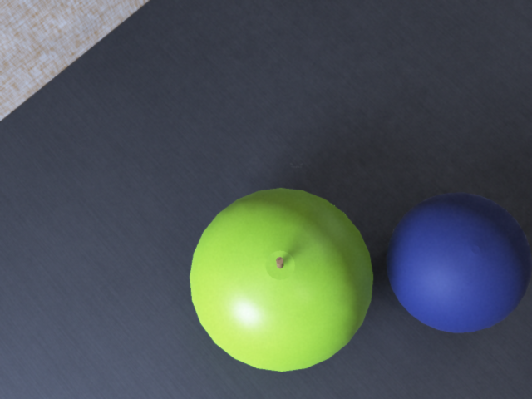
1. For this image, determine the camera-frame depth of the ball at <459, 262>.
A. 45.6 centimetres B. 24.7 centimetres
B
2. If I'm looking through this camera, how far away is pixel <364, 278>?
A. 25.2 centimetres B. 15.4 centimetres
A
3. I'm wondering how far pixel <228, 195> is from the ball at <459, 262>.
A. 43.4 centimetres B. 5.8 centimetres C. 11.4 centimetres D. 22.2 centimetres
C
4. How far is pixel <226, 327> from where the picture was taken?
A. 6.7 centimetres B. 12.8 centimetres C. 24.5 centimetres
C
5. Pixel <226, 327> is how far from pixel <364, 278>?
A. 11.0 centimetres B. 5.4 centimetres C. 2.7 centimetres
B
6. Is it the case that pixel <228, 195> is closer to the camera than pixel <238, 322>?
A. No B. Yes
A
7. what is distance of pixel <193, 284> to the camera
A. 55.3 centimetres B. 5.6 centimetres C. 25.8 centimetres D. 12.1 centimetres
C
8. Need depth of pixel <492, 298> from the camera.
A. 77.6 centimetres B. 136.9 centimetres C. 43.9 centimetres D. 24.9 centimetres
D
